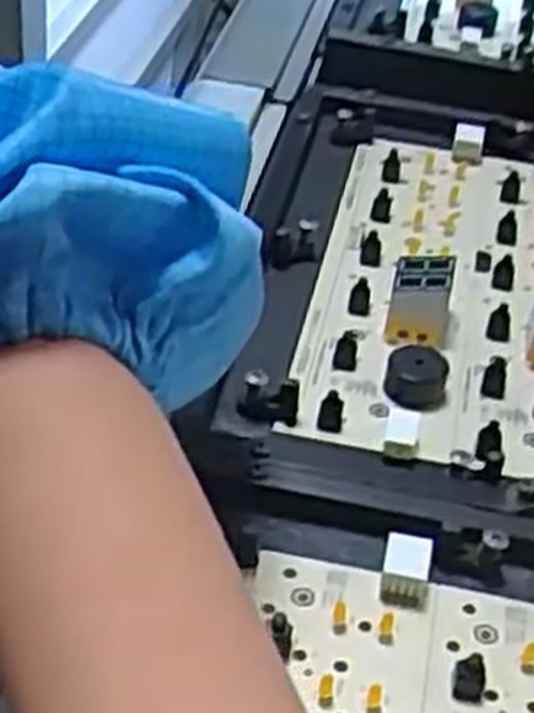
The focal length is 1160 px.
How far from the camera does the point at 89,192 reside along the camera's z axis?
24.4 centimetres

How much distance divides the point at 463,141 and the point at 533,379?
0.548 feet

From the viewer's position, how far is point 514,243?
0.49 m

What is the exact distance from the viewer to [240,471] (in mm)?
359

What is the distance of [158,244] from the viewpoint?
269mm

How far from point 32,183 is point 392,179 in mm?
311

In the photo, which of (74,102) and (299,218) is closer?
(74,102)

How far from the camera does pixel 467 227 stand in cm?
50.2

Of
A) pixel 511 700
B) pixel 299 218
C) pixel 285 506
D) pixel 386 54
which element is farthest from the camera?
pixel 386 54

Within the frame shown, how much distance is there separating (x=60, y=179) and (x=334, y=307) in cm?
21.3

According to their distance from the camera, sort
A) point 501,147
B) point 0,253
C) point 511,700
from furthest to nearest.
1. point 501,147
2. point 511,700
3. point 0,253

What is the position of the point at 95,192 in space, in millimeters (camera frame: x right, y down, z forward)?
(-36, -34, 245)

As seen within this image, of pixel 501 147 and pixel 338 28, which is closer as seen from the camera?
pixel 501 147

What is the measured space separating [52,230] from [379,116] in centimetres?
35.2

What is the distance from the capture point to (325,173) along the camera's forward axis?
0.52 meters

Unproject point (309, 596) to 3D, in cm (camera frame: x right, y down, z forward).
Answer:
(1.2, 6.9, 33.0)

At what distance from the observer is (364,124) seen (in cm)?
56.2

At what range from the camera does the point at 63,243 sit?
0.25 meters

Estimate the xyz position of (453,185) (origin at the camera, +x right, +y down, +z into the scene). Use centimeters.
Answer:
(8.4, -7.6, 52.9)

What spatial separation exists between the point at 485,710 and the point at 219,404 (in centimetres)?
14.1

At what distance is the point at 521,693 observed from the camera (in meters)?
0.31

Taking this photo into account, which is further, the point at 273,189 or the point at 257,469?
the point at 273,189

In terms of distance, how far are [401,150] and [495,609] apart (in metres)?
0.27
